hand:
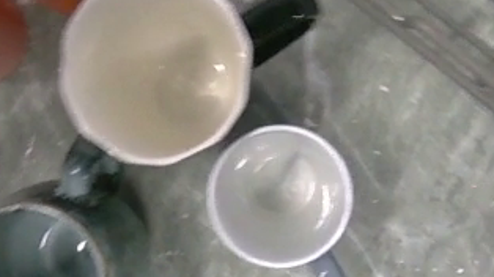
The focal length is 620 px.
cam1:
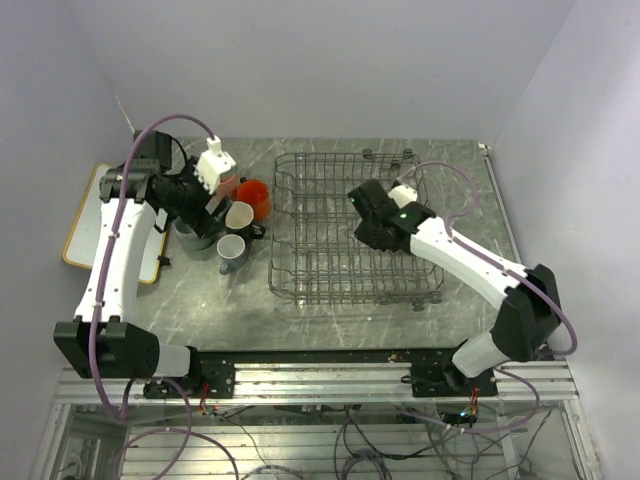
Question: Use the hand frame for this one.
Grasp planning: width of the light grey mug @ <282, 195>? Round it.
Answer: 7 centimetres.

